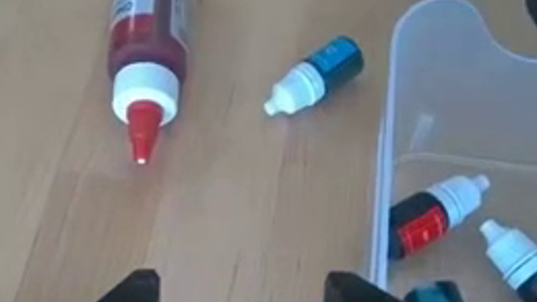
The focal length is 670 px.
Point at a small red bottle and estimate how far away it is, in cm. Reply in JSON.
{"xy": [149, 11], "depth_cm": 28.7}
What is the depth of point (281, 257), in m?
0.265
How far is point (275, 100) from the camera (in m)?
0.289
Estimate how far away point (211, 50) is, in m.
0.319
